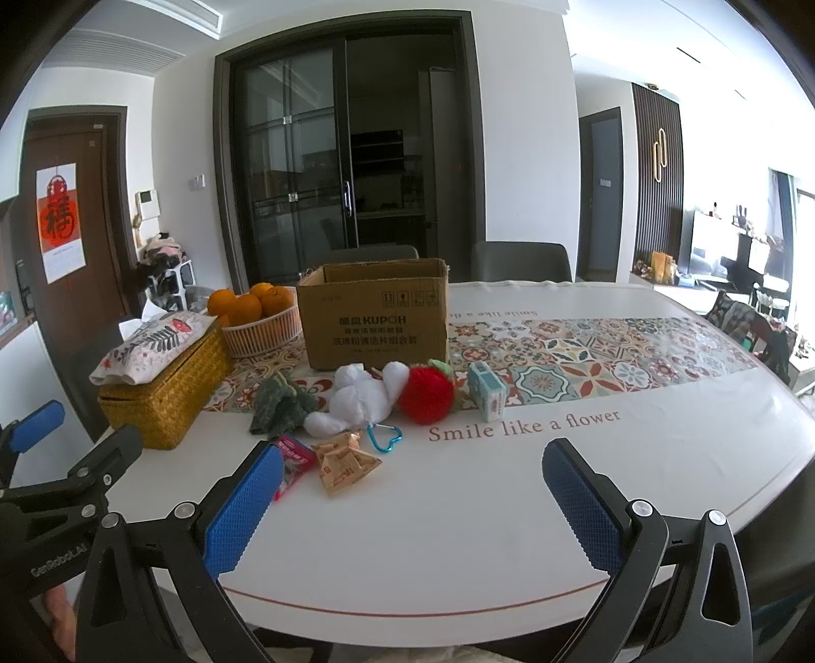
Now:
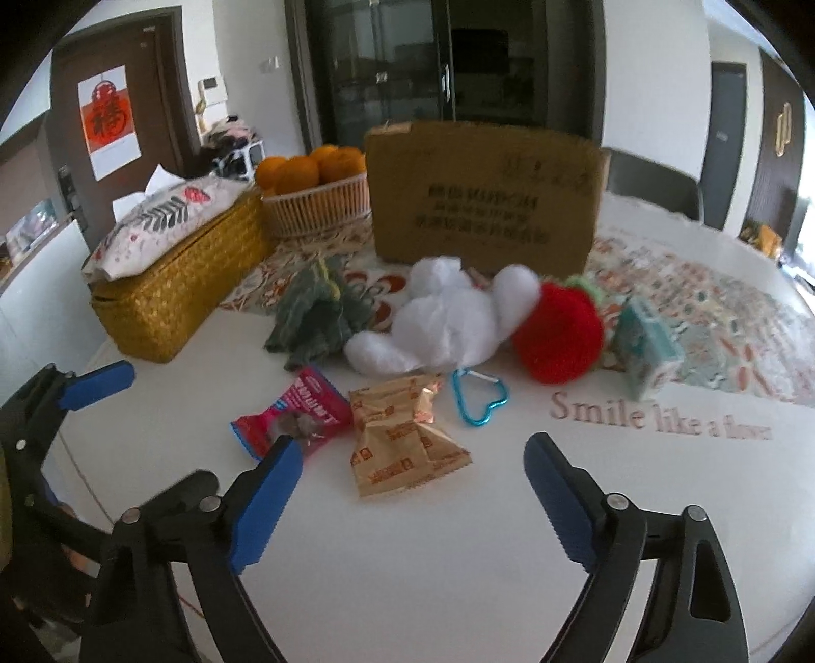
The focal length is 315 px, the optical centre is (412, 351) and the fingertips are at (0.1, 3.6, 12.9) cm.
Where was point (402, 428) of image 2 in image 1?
[343, 452]
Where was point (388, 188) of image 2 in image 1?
[314, 322]
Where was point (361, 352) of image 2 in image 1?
[314, 423]
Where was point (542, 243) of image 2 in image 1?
[413, 342]
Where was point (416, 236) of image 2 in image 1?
[336, 351]
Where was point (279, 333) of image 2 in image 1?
[259, 420]
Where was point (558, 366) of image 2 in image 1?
[426, 414]
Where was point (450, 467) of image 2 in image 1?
[371, 468]
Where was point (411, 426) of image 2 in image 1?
[348, 450]
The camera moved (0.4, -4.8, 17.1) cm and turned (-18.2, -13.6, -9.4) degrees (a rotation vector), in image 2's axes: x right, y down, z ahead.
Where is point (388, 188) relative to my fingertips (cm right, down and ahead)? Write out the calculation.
Same point in image 1: (314, 322)
Lens distortion: too large to triangulate
Depth by eye ≈ 28.5 cm
Right of the camera ≈ -2.3 cm
Down from the camera ≈ -16.2 cm
Offset = (right, down, depth) − fingertips = (-2.3, -16.2, 28.5) − (0.1, 3.6, 12.9) = (-2.4, -19.8, 15.6) cm
Is that point where the fingertips would close? no
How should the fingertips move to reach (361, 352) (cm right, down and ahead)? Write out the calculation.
Same point in image 1: (314, 423)
Lens distortion: too large to triangulate
Depth by eye ≈ 22.1 cm
Right of the camera = (x − centre x) × depth / focal length = (361 − 412) × 22.1 / 315 = -3.6 cm
Down from the camera = (y − centre y) × depth / focal length = (352 − 351) × 22.1 / 315 = 0.1 cm
Offset = (right, down, depth) − fingertips = (-3.6, 0.1, 22.1) − (0.1, 3.6, 12.9) = (-3.7, -3.5, 9.2) cm
Is that point where the fingertips would close? no
